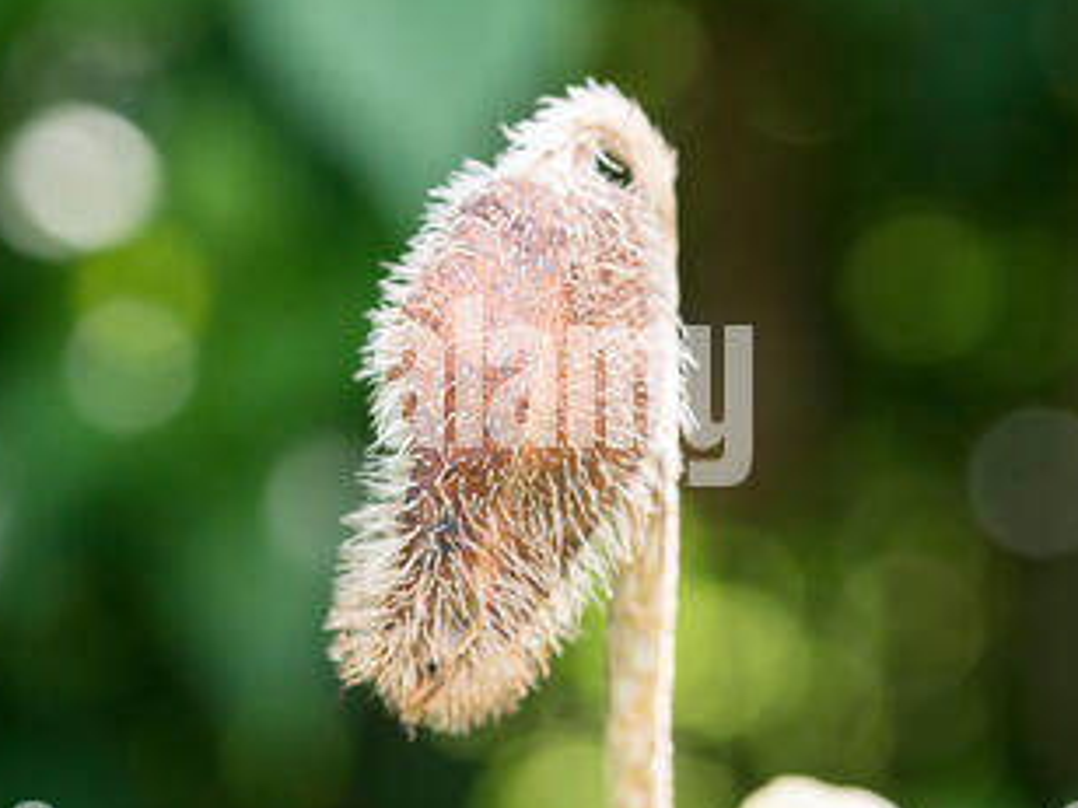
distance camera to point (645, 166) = 13.6 centimeters
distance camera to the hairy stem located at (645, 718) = 12.5 centimeters
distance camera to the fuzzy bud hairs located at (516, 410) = 13.5 centimeters
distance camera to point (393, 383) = 13.5 centimeters
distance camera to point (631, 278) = 13.7 centimeters
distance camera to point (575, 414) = 13.5 centimeters
